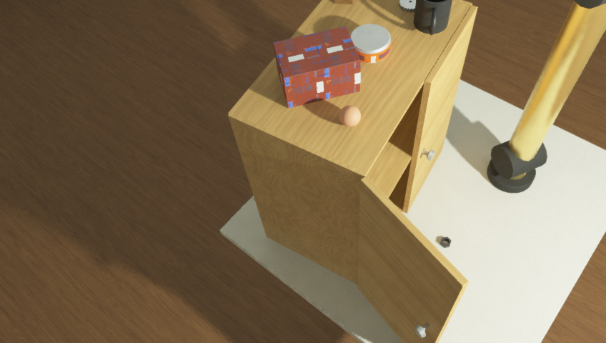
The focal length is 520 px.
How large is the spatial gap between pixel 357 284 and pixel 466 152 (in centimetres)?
53.6

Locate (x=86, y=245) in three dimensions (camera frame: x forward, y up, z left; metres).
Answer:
(2.242, -0.318, 0.929)

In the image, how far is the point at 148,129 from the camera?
8.413 ft

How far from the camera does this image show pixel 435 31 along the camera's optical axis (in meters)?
1.09

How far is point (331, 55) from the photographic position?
966 millimetres

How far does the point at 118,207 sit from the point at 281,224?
1262 mm

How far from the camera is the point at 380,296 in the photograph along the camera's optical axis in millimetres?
1224

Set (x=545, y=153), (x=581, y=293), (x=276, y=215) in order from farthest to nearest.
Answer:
(x=581, y=293), (x=545, y=153), (x=276, y=215)

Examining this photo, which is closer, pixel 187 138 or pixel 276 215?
pixel 276 215

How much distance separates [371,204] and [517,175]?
0.68 m

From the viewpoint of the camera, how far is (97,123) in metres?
2.61

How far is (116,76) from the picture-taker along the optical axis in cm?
278.1

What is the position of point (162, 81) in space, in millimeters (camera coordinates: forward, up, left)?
(2736, 474, 737)

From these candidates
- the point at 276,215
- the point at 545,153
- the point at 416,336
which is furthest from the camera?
the point at 545,153

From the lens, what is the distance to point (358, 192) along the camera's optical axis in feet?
3.20

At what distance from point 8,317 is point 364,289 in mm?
1576

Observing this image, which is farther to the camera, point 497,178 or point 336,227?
point 497,178

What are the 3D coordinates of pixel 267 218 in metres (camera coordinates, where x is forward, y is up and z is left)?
(1.349, -0.121, 0.092)

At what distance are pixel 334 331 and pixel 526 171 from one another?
0.94m

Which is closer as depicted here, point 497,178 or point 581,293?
point 497,178

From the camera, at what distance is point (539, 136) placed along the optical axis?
51.02 inches

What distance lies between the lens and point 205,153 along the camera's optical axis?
245.6 cm

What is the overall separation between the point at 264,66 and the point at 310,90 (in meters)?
1.80
